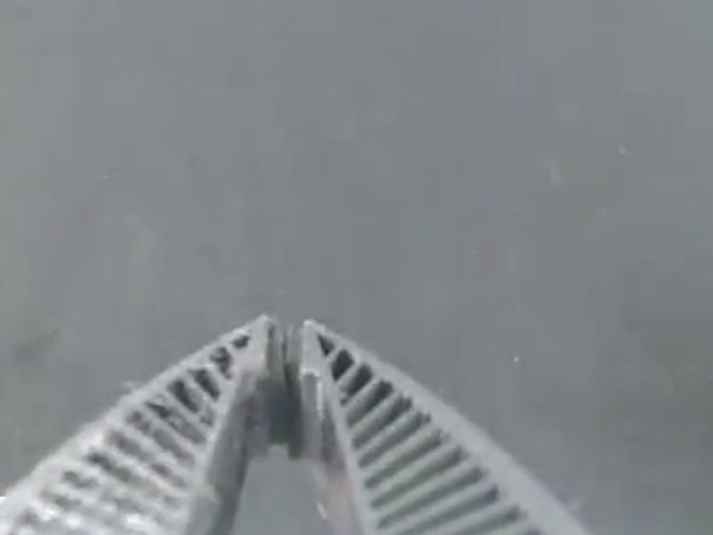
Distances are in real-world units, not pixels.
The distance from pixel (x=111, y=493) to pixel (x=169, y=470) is 0.6 cm.
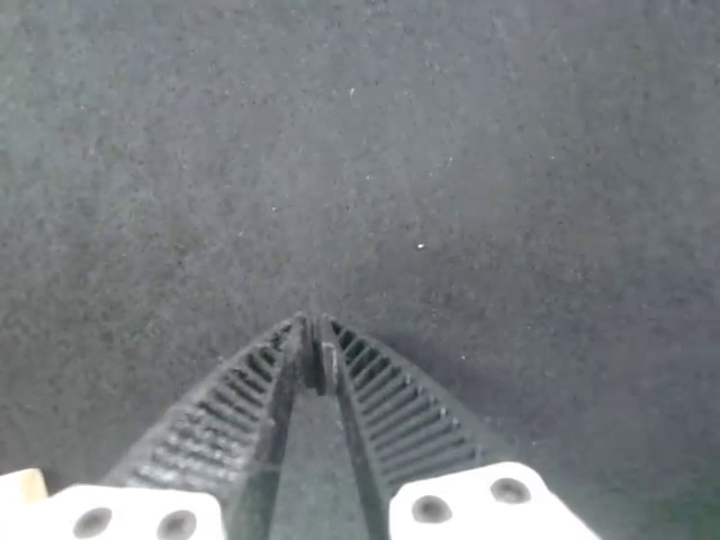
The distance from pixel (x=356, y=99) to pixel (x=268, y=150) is 2.8 cm.
